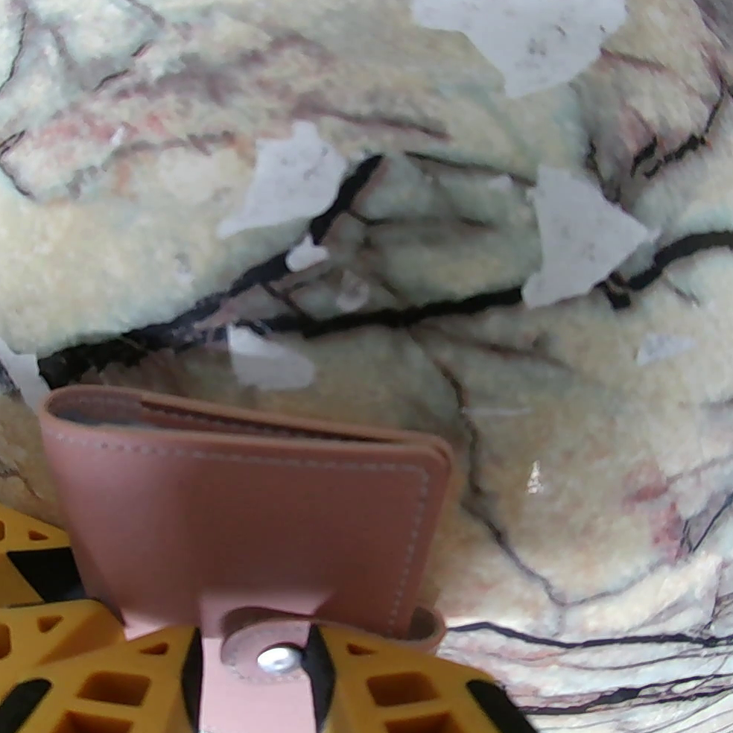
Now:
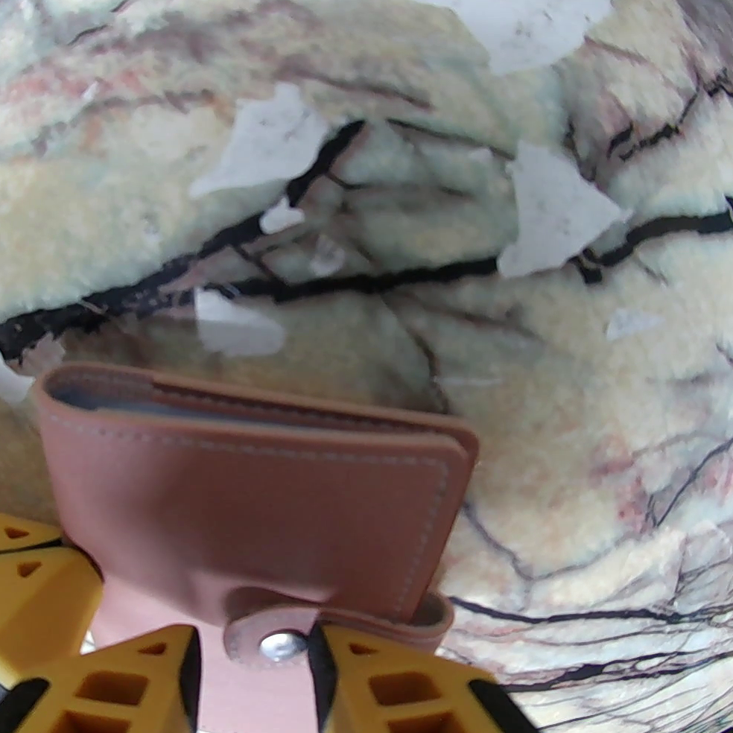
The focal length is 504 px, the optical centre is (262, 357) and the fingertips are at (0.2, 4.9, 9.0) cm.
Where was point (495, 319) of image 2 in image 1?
[522, 350]
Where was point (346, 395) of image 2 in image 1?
[375, 426]
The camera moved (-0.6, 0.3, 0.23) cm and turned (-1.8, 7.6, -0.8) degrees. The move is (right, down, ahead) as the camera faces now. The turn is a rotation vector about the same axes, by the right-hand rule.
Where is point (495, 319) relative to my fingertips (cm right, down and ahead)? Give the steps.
Same point in image 1: (522, 350)
Lens distortion: too large to triangulate
Estimated depth ≈ 7.3 cm
Right of the camera ≈ 3.7 cm
Down from the camera ≈ -0.6 cm
Offset = (right, down, depth) − fingertips = (3.7, -0.6, 7.3) − (0.2, 4.9, 9.0) = (3.5, -5.5, -1.7) cm
Would closing now pinch that exact spot? no
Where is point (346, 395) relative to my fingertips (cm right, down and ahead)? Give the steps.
Same point in image 1: (375, 426)
Lens distortion: small
With the camera's turn undone = (375, 426) rotated by (1.8, -7.6, 0.8) degrees = (305, 410)
Disparity in x = 305 − 346 = -41 px
Pixels from centre = 305 − 262 = 43 px
Depth = (focal length × move right − pixels from centre × move ahead) ÷ disparity = (504 × (-0.6) − 43 × 0.23) ÷ (-41) = (-302.4 − 9.89) ÷ (-41) = -312.29 ÷ (-41) = 7.6 cm
Right of the camera = (x − centre x) × depth ÷ focal length = (346 − 262) × 7.6 ÷ 504 = 1.3 cm
Down from the camera = (y − centre y) × depth ÷ focal length = (395 − 357) × 7.6 ÷ 504 = 0.6 cm
Offset = (right, down, depth) − fingertips = (1.3, 0.6, 7.6) − (0.2, 4.9, 9.0) = (1.1, -4.3, -1.4) cm
Would closing now pinch that exact spot? no
